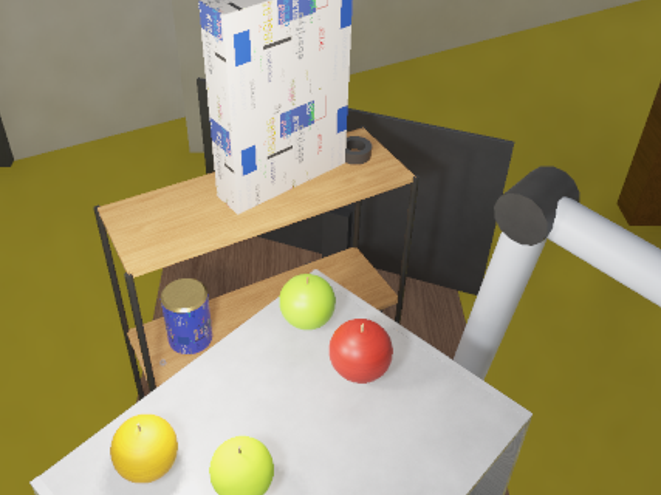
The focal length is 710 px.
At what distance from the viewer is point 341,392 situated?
31.71 inches

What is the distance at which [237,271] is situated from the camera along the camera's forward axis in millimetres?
1711

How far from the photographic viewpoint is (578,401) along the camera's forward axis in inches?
94.99

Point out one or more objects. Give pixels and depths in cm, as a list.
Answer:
- can (186, 316): 110.2 cm
- box (277, 81): 92.0 cm

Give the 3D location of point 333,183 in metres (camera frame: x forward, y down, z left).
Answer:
(1.073, -0.098, -0.003)

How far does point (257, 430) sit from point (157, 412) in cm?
11.3

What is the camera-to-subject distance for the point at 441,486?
728 mm

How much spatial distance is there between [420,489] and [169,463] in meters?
0.248

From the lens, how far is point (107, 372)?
7.973 feet

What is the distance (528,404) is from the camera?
2397 millimetres

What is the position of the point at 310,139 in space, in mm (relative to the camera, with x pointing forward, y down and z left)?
(1027, -157, 31)

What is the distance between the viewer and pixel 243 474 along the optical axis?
671 millimetres

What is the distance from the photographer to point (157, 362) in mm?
1156
